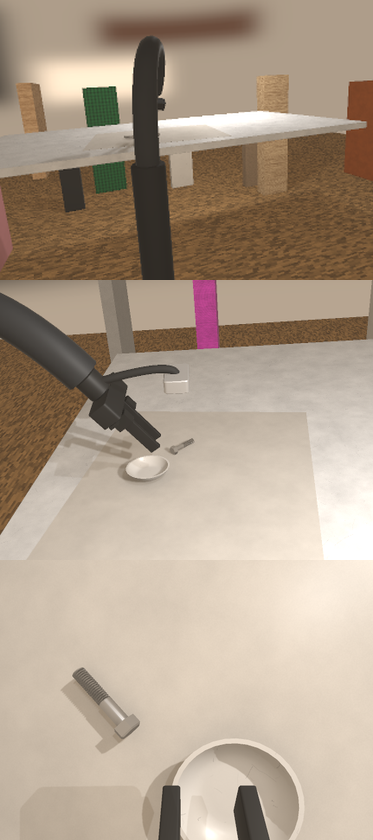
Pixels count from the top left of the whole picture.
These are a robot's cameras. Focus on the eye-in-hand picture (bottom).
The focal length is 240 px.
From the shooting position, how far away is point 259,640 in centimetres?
15.9

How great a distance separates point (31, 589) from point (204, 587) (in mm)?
127

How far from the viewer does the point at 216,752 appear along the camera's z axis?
155 millimetres

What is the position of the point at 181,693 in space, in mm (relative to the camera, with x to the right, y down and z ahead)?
(-3, -5, 167)

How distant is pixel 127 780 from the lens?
173 mm

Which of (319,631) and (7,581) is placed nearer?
(319,631)

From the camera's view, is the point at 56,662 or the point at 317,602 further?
the point at 56,662

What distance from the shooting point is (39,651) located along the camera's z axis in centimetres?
17.9

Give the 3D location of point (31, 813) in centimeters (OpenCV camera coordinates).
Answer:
(-11.7, 8.6, 18.4)

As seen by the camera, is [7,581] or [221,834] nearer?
[221,834]

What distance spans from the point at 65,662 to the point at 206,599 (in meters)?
0.110

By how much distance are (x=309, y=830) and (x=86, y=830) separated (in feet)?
0.507

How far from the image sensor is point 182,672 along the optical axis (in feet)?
0.546

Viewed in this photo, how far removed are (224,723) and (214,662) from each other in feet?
0.138

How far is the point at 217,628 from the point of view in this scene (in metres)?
0.163

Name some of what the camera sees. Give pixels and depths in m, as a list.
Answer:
- bowl [220, 785]: 0.161 m
- bolt [106, 704]: 0.161 m

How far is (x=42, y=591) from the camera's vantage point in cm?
17.8

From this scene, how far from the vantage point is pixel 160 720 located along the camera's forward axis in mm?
169
